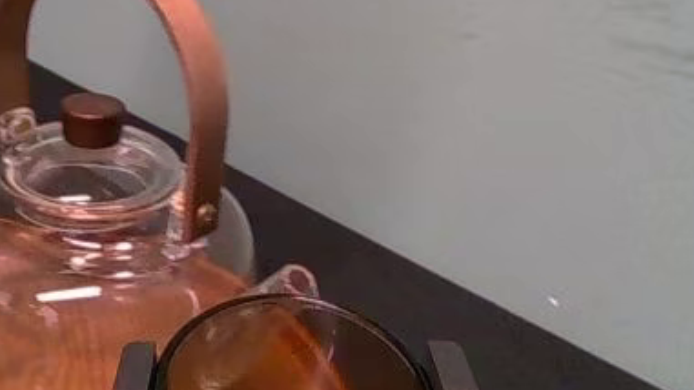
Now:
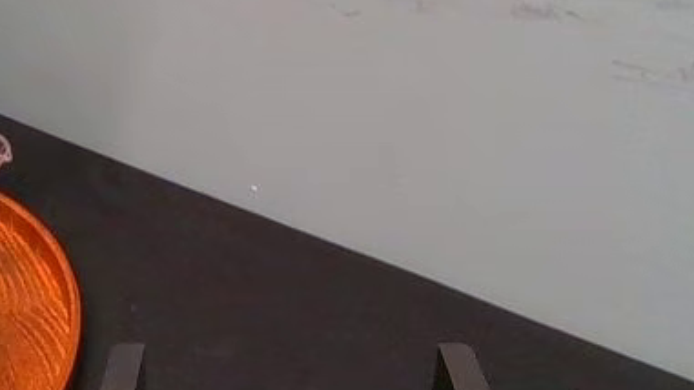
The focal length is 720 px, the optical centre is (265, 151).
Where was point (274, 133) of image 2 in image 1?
[590, 245]
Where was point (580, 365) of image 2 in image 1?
out of view
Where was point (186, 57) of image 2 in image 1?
[480, 141]
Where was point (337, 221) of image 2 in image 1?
[671, 365]
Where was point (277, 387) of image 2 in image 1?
out of view
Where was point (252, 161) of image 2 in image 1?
[556, 273]
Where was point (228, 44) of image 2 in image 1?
[538, 132]
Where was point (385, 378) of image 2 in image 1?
out of view
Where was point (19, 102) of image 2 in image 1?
[273, 167]
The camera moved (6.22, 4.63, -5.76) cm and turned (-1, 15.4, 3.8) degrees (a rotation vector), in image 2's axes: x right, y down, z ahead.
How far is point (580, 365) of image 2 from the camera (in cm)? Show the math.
Same point in image 1: out of view, so can't triangulate
Estimated depth ≈ 37.7 cm
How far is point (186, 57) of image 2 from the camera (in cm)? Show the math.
Same point in image 1: (480, 141)
Lens distortion: small
Without the rotation = (480, 141) rotated by (1, -15.4, -3.8) degrees = (279, 122)
Shift in x = 279 − 186 = 93 px
Pixels from centre = 279 − 265 = 14 px
Depth = (focal length × move right − pixels from centre × move ahead) ÷ shift = (720 × 6.22 − 14 × (-5.76)) ÷ 93 = (4478.4 − (-80.64)) ÷ 93 = 4559.04 ÷ 93 = 49.0 cm
